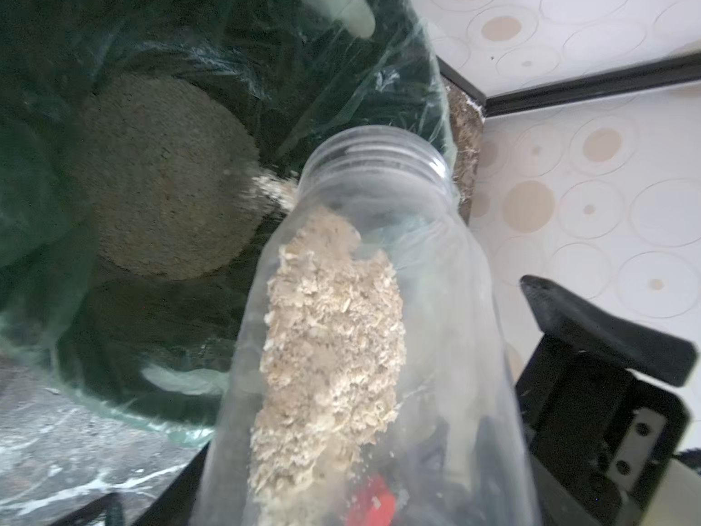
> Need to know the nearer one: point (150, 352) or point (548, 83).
Point (150, 352)
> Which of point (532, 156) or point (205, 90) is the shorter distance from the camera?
Point (205, 90)
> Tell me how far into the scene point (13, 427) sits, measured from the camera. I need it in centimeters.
26.6 cm
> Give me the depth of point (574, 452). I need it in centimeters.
15.7 cm
